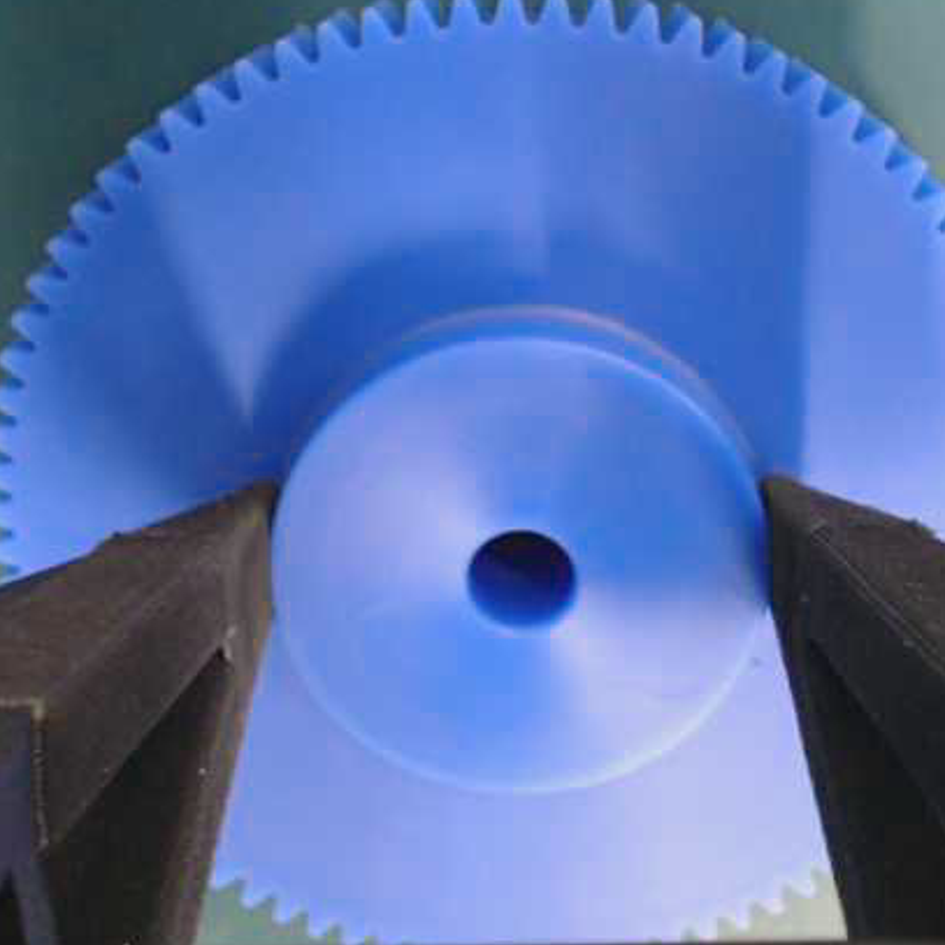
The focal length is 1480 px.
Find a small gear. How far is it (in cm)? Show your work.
Position in the image: (521, 572)
Edges: (253, 54), (812, 872)
Size in the image = √((812 - 253)² + (872 - 54)²) = 991 px
Real size ≈ 11.8 cm
Distance from the camera = focal length · real size / size in the image = 1480 · 11.8 / 991 = 17.6 cm
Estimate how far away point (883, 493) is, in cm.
17.1
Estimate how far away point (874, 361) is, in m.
0.166
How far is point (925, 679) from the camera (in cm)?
10.6
